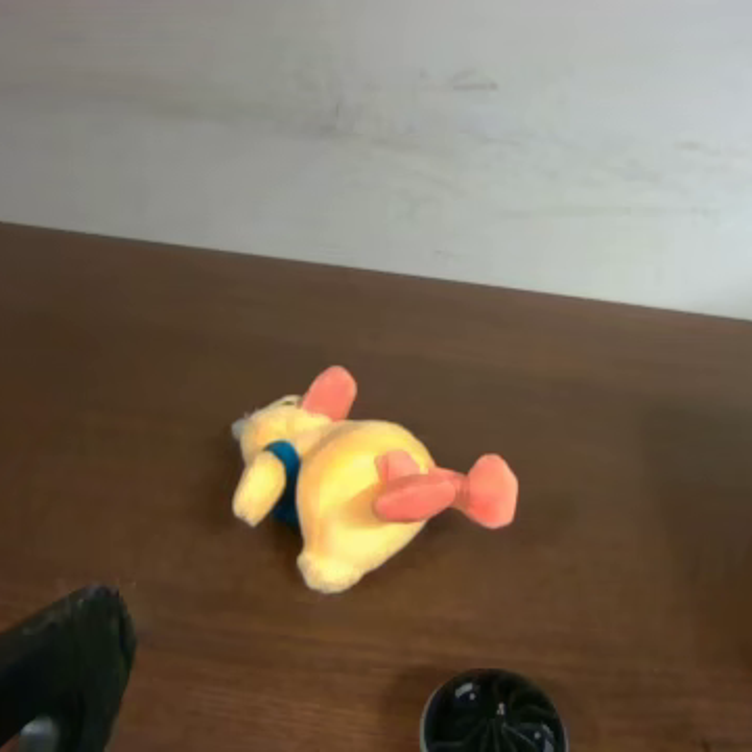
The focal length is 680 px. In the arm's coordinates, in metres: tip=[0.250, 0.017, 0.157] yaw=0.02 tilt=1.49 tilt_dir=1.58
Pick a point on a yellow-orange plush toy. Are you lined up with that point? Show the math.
Yellow-orange plush toy: pixel (343, 477)
Where the gripper would land if it went straight down: below the image
Offset right in the image ≈ -0.033 m
Offset up in the image ≈ 0.169 m
Image right, in the arm's axes = (cos(yaw), sin(yaw)) = (cos(0.02), sin(0.02)) = (1.000, 0.020)
Image up, in the arm's axes = (-sin(yaw), cos(yaw)) = (-0.020, 1.000)
Move = offset right × image right + offset up × image up = -0.033 × (1.000, 0.020) + 0.169 × (-0.020, 1.000) = (-0.036, 0.168) m
Target = tip + move = (0.250, 0.017) + (-0.036, 0.168) = (0.214, 0.185) m
Length of the move = √((-0.036)² + 0.168²) = 0.172 m
Lined up (within 0.02 m)? 0.172 ≥ 0.02, so no
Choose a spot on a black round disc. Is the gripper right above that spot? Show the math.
Black round disc: pixel (487, 713)
Where the gripper would land if it went straight down: below the image
Offset right in the image ≈ 0.032 m
Offset up in the image ≈ 0.081 m
Image right, in the arm's axes = (cos(yaw), sin(yaw)) = (cos(0.02), sin(0.02)) = (1.000, 0.020)
Image up, in the arm's axes = (-sin(yaw), cos(yaw)) = (-0.020, 1.000)
Move = offset right × image right + offset up × image up = 0.032 × (1.000, 0.020) + 0.081 × (-0.020, 1.000) = (0.030, 0.082) m
Target = tip + move = (0.250, 0.017) + (0.030, 0.082) = (0.280, 0.099) m
Length of the move = √(0.030² + 0.082²) = 0.087 m
Lined up (within 0.02 m)? 0.087 ≥ 0.02, so no
